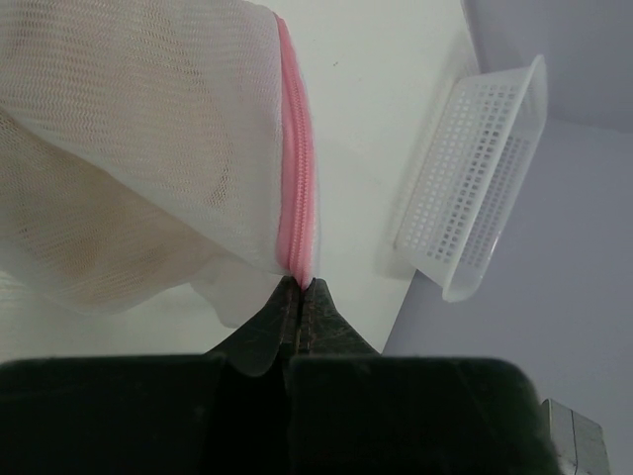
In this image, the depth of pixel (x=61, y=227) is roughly 0.188 m.
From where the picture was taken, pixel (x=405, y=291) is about 0.715 m away.
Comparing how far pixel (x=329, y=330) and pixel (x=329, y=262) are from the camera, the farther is pixel (x=329, y=262).
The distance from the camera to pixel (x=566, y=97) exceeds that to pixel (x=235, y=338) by 0.533 m.
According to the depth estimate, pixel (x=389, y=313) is 0.686 m from the camera.
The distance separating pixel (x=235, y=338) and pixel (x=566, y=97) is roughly 0.726 m.
